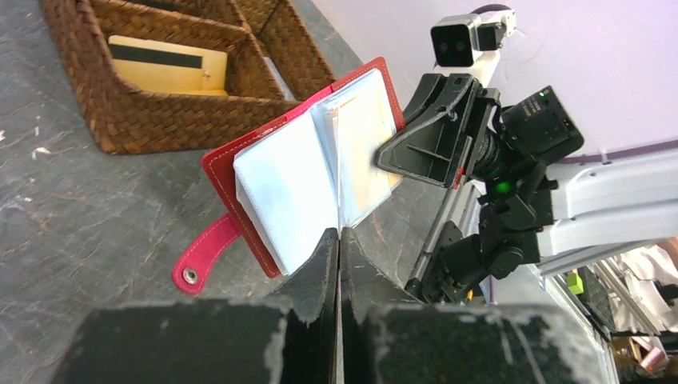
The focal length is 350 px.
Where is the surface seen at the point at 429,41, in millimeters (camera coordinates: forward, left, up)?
(679, -168, 300)

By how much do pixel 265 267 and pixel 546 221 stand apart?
0.315 m

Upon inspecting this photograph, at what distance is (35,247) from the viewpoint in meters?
0.226

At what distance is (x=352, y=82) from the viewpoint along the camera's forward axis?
243 millimetres

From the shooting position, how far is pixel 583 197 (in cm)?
37.5

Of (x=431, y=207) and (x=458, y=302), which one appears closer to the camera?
(x=458, y=302)

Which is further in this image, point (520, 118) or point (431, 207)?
point (431, 207)

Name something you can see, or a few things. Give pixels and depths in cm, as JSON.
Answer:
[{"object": "sleeved cards", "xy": [356, 156], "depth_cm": 25.2}, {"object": "card holder", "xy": [308, 171], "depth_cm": 22.5}]

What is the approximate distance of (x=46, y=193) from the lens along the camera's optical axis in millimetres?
245

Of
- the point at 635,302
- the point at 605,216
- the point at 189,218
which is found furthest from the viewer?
the point at 635,302

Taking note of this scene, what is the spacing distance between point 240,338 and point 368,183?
0.239 m

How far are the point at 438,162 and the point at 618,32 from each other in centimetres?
49.6

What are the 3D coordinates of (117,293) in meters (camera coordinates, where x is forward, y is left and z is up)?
(0.243, 0.161, -0.071)

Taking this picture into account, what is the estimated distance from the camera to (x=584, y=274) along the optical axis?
2.911 ft

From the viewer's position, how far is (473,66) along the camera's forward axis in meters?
0.320

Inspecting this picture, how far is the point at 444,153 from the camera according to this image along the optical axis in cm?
30.6

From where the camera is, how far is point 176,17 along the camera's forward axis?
307 millimetres

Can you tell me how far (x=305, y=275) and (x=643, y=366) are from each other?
3.601 m
